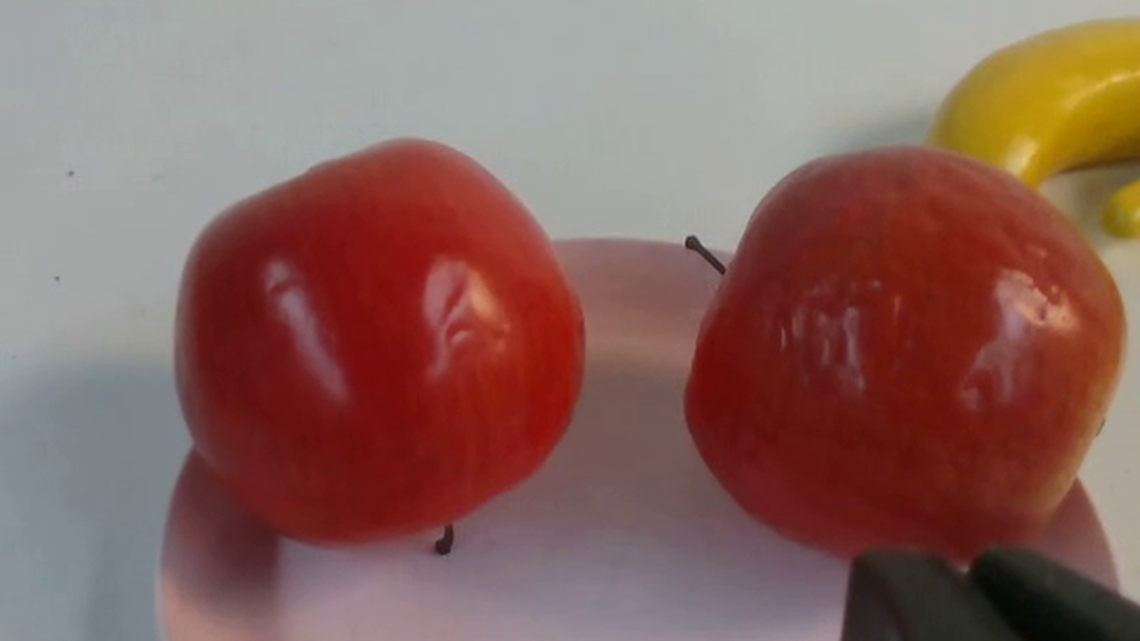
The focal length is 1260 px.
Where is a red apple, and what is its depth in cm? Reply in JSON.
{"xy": [910, 352], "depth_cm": 19.6}
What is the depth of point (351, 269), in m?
0.207
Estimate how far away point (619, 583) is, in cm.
26.2
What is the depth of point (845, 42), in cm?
41.7
